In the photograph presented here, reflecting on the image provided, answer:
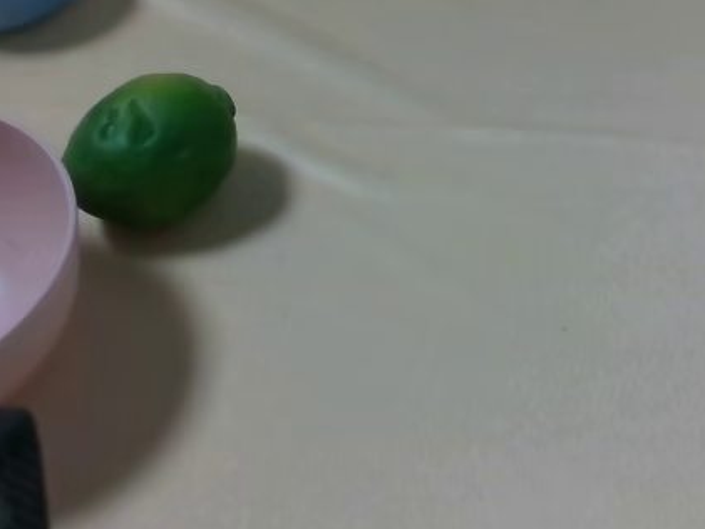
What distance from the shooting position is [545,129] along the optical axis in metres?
0.53

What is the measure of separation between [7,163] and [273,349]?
0.463 ft

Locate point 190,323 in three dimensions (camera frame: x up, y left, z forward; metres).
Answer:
(-0.026, 0.072, 0.463)

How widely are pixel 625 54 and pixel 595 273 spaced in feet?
0.51

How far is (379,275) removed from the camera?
474mm

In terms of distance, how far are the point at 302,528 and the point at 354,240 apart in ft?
0.47

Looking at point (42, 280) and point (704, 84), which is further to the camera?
point (704, 84)

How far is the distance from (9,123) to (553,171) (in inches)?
10.07

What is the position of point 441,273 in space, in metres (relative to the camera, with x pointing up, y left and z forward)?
(-0.004, -0.041, 0.473)

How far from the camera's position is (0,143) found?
0.45 m

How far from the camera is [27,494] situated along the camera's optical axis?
0.12 metres

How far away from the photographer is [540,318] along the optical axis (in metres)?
0.46

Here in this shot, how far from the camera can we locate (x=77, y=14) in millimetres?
598

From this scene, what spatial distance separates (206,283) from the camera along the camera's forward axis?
47.6 centimetres

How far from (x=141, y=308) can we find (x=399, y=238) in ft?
0.40

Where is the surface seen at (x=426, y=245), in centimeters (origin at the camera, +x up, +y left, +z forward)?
(0.9, -3.5, 48.3)

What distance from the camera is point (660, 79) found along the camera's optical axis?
54.6cm

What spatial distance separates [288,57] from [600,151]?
0.593 ft

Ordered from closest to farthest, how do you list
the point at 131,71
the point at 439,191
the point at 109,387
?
the point at 109,387, the point at 439,191, the point at 131,71

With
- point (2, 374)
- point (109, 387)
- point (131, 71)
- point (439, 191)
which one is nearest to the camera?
point (2, 374)

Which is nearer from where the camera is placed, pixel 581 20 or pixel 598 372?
pixel 598 372

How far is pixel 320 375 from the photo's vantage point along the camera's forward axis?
0.44 meters

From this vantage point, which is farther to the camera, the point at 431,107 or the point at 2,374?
the point at 431,107
